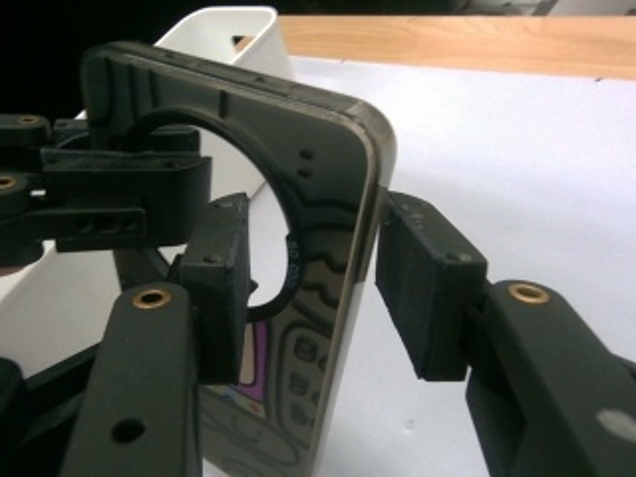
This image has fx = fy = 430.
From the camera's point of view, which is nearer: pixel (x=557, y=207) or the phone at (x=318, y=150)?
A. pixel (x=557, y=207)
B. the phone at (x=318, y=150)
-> B
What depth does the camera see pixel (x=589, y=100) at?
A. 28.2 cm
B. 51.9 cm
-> A
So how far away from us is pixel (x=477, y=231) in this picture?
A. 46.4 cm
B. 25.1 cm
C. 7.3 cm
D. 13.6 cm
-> B
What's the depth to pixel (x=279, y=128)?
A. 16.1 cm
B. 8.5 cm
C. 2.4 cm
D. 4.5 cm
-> B
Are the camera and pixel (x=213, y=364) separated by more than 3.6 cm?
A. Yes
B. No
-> A
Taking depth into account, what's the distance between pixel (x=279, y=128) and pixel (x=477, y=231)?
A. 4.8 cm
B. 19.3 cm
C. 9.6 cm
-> B
